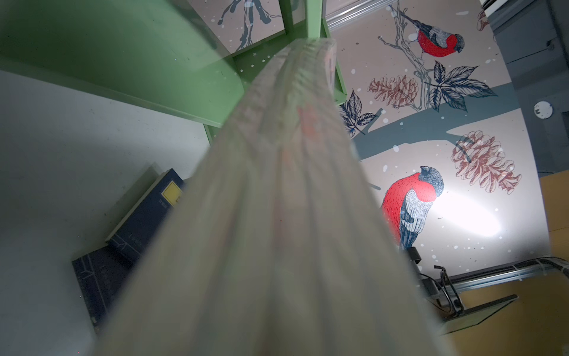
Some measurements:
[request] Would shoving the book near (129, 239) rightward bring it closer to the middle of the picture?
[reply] yes
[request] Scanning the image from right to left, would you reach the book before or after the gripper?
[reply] after
